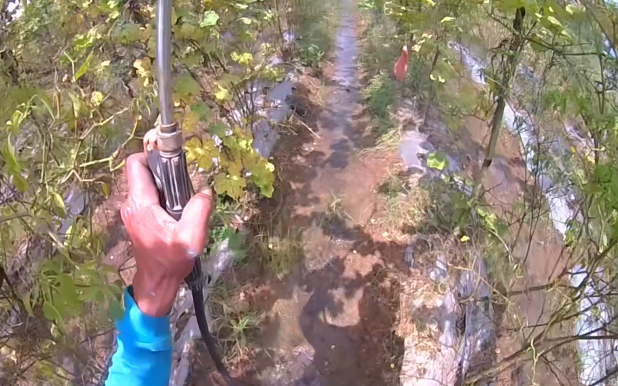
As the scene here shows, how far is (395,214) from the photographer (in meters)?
1.630

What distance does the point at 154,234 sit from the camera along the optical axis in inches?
8.96

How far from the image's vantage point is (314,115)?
8.619ft

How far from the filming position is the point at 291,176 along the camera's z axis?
1980mm

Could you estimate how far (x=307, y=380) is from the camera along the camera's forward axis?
3.669ft

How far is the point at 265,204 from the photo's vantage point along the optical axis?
5.391ft

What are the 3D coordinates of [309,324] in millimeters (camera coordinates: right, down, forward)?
(16, 637, 1323)

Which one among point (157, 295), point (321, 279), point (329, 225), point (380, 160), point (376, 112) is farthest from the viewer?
point (376, 112)

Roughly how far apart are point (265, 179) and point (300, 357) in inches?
34.40

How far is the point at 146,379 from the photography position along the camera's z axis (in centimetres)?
24.2

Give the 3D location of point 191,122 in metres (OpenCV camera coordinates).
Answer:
(-0.416, -0.269, 0.979)

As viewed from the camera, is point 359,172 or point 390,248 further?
point 359,172

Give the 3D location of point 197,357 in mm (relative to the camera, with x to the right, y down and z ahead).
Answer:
(-476, 715, 1057)

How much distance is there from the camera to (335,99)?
114.49 inches

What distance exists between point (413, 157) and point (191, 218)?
193.6cm

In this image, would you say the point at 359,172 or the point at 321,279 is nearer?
the point at 321,279

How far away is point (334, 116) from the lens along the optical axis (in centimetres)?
267.2

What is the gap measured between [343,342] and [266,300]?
1.438 ft

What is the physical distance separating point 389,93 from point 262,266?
187.1 centimetres

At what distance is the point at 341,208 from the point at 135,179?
1.605 meters

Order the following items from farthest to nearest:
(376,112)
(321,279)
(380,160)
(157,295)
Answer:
(376,112)
(380,160)
(321,279)
(157,295)

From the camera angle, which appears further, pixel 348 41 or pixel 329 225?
pixel 348 41

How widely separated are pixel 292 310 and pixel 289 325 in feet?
0.273
